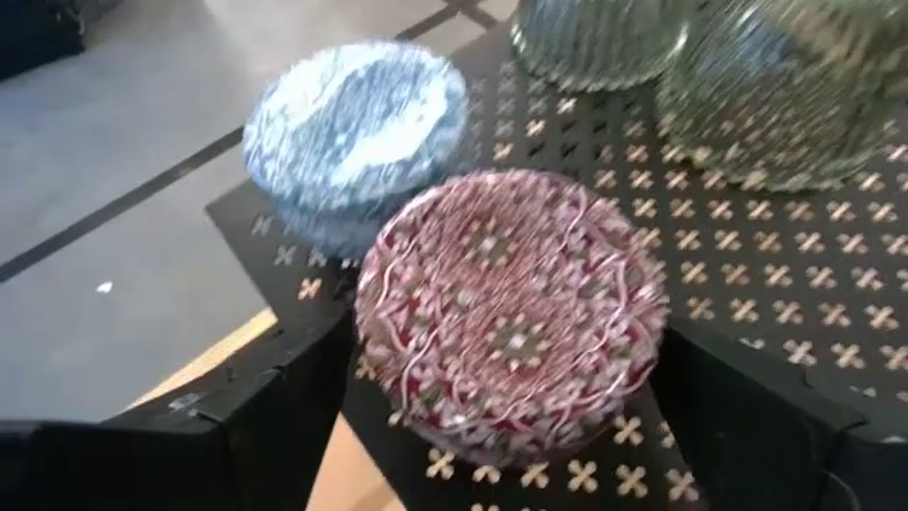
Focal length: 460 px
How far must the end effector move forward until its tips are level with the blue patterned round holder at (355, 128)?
1.8 centimetres.
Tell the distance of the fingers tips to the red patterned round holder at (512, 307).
roughly 2.3 centimetres
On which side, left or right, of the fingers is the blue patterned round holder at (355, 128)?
Left for the blue patterned round holder at (355, 128).
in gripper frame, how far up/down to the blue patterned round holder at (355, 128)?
Move 4.8 centimetres up.
